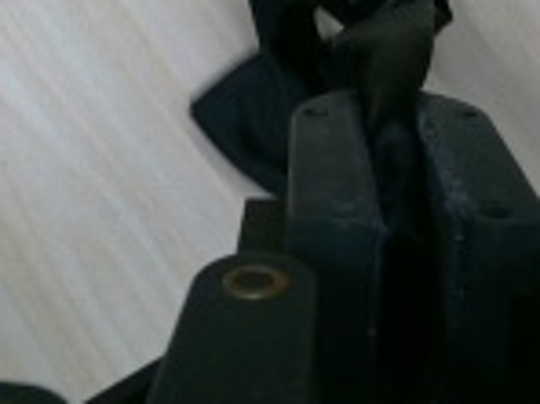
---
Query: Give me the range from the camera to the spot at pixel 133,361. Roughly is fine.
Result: 8in
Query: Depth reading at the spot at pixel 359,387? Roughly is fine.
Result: 3in
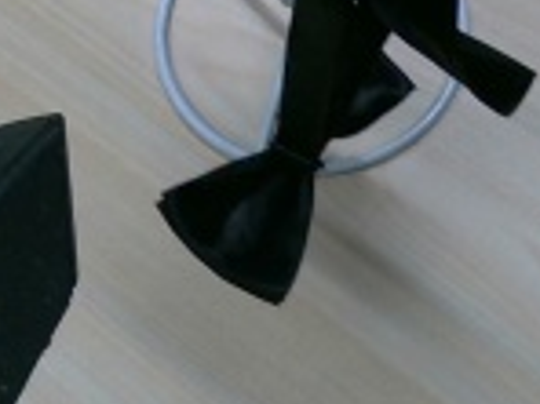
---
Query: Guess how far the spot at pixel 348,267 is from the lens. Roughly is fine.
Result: 12in
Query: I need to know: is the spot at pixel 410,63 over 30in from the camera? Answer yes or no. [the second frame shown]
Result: no
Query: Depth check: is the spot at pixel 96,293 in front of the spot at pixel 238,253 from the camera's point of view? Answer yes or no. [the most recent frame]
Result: no
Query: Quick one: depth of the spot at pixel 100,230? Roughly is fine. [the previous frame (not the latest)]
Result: 8in
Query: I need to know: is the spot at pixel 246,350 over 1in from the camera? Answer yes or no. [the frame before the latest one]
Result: yes
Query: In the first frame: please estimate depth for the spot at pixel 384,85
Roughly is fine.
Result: 5in
